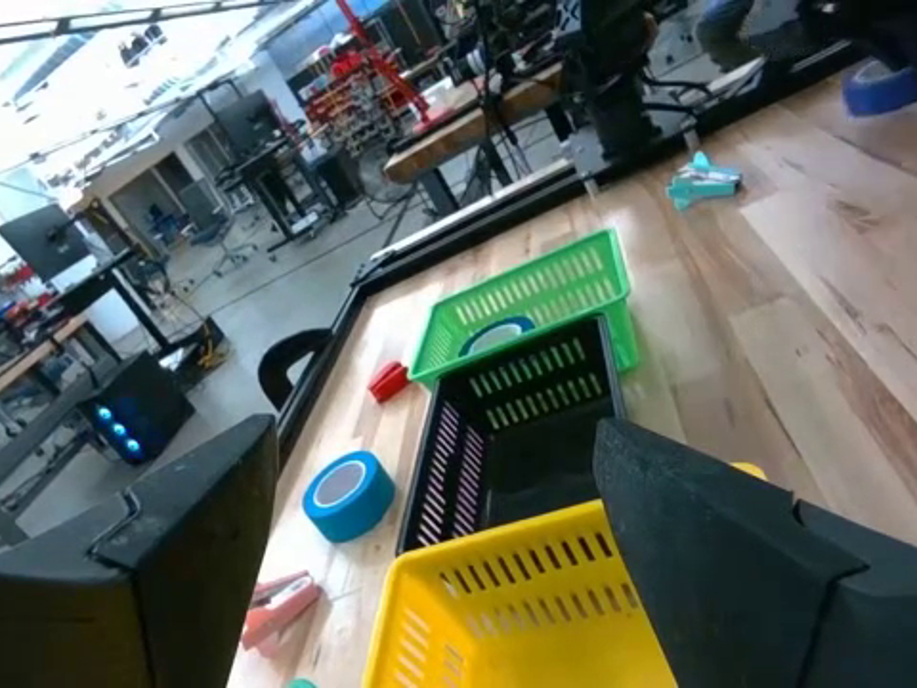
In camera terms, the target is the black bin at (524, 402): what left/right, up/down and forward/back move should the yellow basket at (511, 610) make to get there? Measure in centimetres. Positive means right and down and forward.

(+3.4, -8.1, +12.8)

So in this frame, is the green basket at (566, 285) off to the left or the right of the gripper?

right

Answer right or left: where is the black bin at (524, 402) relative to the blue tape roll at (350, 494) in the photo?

right

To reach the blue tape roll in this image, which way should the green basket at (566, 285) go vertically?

down

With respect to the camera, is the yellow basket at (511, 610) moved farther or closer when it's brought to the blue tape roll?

farther

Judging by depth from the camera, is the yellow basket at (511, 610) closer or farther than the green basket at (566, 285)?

closer

